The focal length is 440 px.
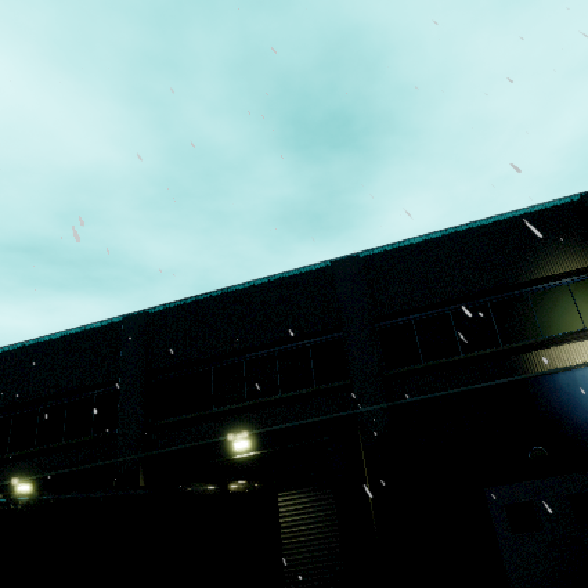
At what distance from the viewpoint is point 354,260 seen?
1447cm

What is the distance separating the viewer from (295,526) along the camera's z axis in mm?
12631

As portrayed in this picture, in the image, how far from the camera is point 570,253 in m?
12.2

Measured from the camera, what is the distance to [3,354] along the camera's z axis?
18.7m

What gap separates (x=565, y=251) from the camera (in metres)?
12.3

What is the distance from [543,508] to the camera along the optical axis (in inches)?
409

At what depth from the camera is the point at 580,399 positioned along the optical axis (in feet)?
35.5

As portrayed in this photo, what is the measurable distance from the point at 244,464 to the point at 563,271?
441 inches

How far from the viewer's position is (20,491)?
585cm

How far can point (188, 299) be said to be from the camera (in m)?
16.3

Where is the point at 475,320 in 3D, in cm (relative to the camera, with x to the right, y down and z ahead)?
(545, 78, 1267)

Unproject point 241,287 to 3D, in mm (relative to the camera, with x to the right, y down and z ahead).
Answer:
(-1748, -252, 15800)

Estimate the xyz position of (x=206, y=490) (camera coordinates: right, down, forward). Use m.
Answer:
(-1.73, 4.03, 9.40)
